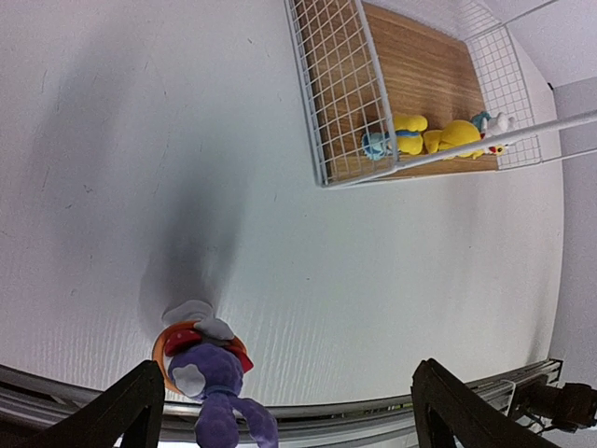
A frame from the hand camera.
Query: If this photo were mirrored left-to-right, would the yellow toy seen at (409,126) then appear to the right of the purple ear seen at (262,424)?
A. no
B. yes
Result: A. no
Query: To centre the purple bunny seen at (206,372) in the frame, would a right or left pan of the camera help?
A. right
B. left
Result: B. left
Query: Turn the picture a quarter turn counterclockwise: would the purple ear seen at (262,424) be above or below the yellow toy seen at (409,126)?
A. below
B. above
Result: A. below
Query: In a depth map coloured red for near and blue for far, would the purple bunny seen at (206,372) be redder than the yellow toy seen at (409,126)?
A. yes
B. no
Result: A. yes
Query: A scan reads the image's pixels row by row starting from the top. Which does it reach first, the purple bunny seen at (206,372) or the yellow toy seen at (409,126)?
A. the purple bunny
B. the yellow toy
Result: B. the yellow toy
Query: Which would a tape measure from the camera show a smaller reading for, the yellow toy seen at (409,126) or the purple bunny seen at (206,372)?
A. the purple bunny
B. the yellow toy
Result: A. the purple bunny
